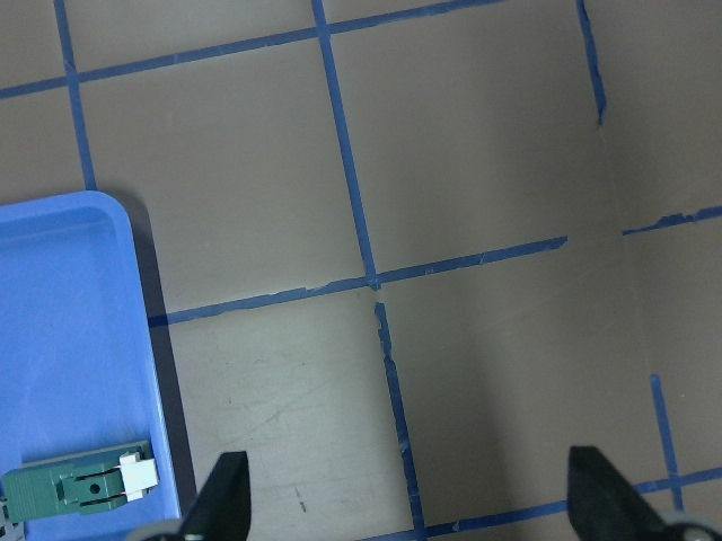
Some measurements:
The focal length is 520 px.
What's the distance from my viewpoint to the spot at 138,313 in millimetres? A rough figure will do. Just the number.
451
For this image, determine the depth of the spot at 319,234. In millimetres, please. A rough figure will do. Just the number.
484
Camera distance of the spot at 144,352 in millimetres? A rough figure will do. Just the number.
451
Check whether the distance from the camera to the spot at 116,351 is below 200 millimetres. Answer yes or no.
no
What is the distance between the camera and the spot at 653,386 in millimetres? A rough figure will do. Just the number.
487
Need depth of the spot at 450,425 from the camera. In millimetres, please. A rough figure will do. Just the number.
483
